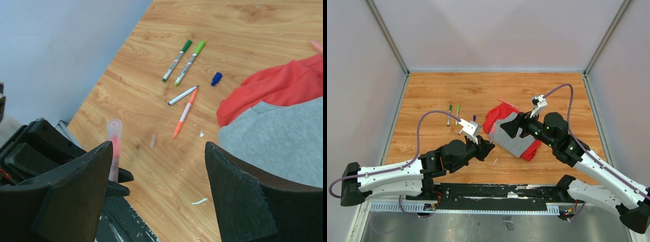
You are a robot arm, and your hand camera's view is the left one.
<question>At what distance from the camera does the orange-ended pen at (184, 114) appear?</question>
<answer>46.2 centimetres</answer>
<question>Estimate the distance from the camera to the white pen at (182, 95).</question>
<answer>48.9 centimetres</answer>
<question>which is deeper the blue cap at (215, 78) or the spot at (243, 133)</question>
<answer>The blue cap at (215, 78)</answer>
<question>Find the distance between the spot at (187, 178) and the camera.</question>
<answer>40.6 centimetres</answer>
<question>If I'm looking through this camera, how far away is the spot at (289, 167)?</question>
<answer>28.9 centimetres</answer>
